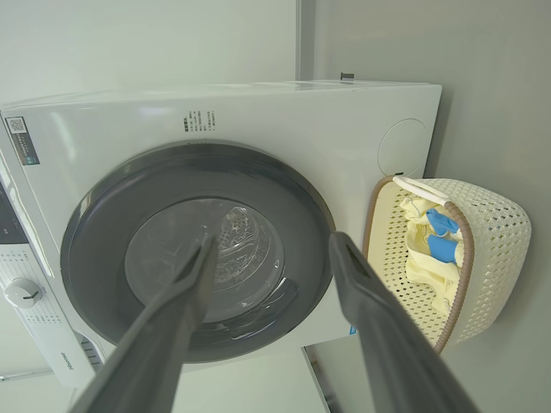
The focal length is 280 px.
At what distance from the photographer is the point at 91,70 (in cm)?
86.5

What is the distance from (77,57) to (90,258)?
2.442 ft

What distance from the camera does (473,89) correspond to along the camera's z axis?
46.3 cm

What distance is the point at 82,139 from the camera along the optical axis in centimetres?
38.7

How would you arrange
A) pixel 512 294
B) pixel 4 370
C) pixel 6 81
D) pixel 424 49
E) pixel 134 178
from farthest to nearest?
pixel 4 370, pixel 6 81, pixel 424 49, pixel 512 294, pixel 134 178

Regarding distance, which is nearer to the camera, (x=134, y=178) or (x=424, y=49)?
(x=134, y=178)

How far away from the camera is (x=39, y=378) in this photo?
1.244 meters

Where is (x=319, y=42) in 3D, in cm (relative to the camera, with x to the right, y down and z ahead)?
(15.5, -58.2, 100.0)

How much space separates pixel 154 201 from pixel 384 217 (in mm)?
421

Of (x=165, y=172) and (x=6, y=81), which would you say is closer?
(x=165, y=172)

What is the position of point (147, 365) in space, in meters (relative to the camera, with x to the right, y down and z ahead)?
(-0.029, 0.037, 0.065)

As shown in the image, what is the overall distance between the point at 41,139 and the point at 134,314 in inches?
12.83

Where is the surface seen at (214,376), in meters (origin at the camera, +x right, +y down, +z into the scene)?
(-0.283, 0.786, 1.316)

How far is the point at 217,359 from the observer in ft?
1.982

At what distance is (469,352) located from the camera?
0.541 m

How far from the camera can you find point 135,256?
1.610 ft

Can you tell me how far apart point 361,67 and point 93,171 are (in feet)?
2.299

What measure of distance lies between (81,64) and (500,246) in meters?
1.129

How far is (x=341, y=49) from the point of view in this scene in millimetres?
857

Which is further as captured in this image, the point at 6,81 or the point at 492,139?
the point at 6,81

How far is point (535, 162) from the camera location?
38.6 cm

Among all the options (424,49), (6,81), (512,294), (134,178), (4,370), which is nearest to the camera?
(134,178)

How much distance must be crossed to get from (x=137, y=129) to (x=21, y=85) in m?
0.765
